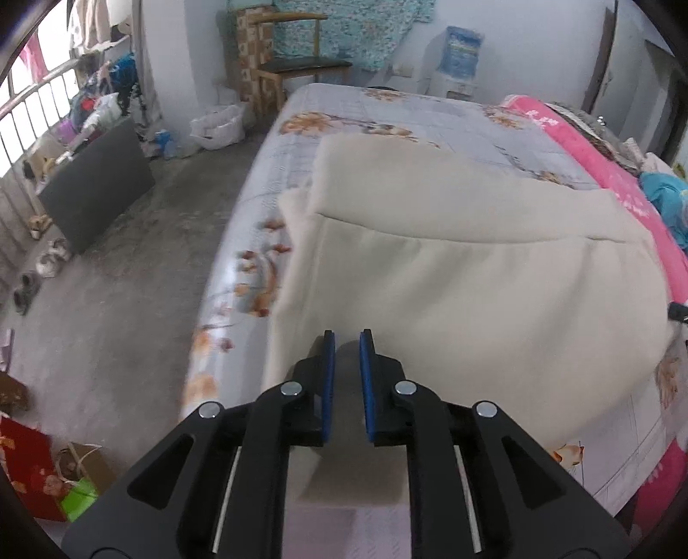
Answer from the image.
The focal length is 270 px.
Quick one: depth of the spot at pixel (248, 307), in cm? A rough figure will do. 16
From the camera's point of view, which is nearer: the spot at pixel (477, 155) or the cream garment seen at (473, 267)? cream garment seen at (473, 267)
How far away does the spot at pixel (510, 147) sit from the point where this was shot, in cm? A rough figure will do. 35
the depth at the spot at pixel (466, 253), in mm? 151
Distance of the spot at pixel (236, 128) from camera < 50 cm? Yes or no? no
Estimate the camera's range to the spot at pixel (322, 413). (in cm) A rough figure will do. 7
